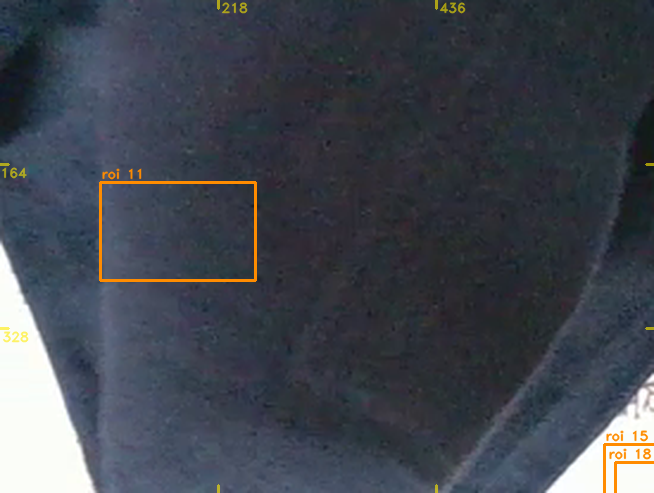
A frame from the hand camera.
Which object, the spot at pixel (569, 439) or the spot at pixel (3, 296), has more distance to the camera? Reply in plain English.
Of the spot at pixel (569, 439) and the spot at pixel (3, 296), the camera is farther from the spot at pixel (3, 296).
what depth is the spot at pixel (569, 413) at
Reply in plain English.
In camera coordinates, the spot at pixel (569, 413) has a depth of 0.127 m.
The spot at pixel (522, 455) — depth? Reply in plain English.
The depth of the spot at pixel (522, 455) is 0.129 m.
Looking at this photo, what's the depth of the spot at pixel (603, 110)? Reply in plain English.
In this image, the depth of the spot at pixel (603, 110) is roughly 0.113 m.
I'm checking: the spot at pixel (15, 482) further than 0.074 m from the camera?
Yes
